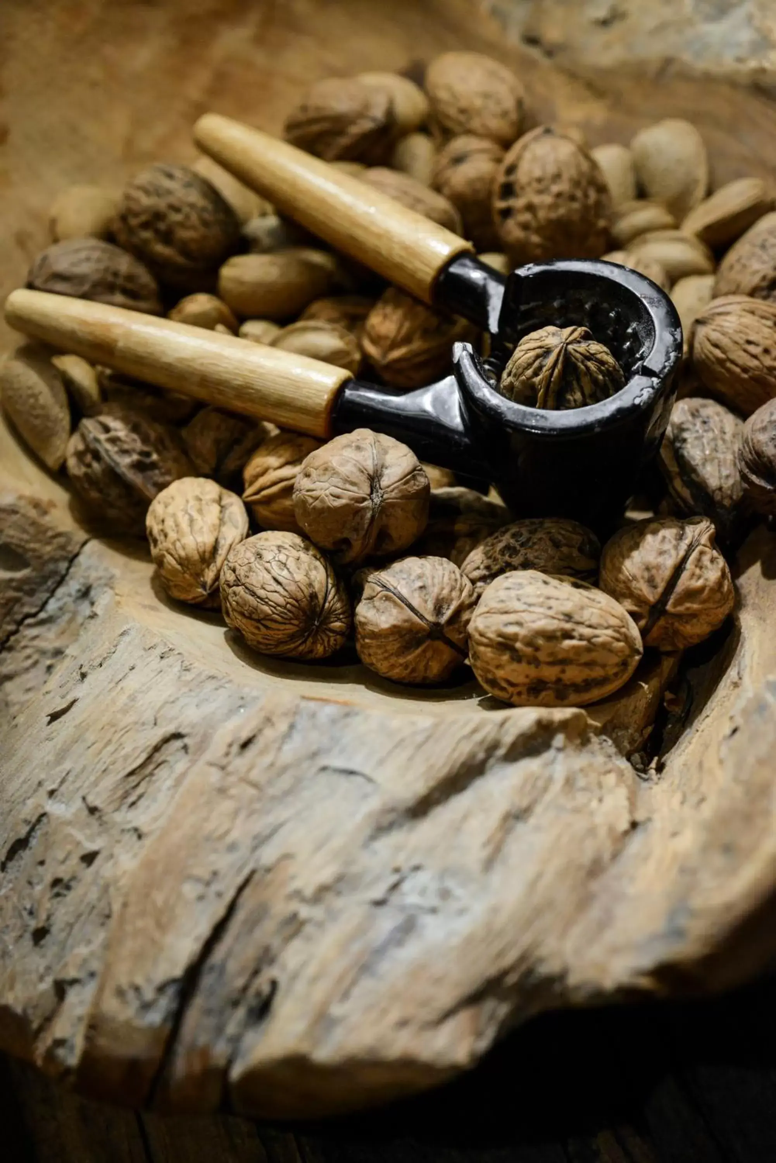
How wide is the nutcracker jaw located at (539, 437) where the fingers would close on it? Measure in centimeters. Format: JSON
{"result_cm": 7}

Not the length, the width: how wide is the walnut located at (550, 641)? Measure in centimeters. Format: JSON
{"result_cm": 3}

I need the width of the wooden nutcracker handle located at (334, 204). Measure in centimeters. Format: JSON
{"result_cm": 2}

